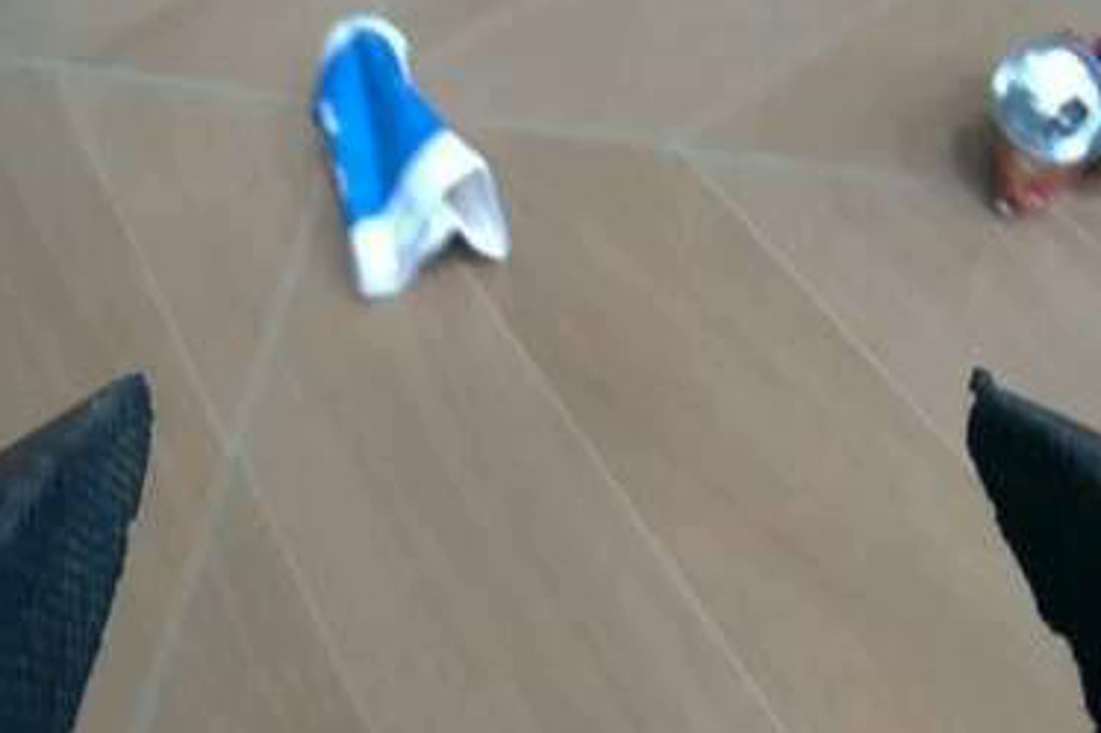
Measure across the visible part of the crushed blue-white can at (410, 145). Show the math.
Real size ~ 6.6 cm
Opposite edges: (328, 170), (455, 132)
Size in pixels = sqrt((455 - 328)**2 + (170 - 132)**2) = 133 px
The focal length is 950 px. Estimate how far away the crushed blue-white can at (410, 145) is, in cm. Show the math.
Depth = focal length * real size / size in pixels = 950 * 6.6 / 133 = 47.1 cm
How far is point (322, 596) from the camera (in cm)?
42.6
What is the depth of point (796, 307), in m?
0.490
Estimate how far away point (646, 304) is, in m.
0.495
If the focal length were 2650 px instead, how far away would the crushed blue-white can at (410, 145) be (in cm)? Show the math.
Depth = focal length * real size / size in pixels = 2650 * 6.6 / 133 = 131.5 cm
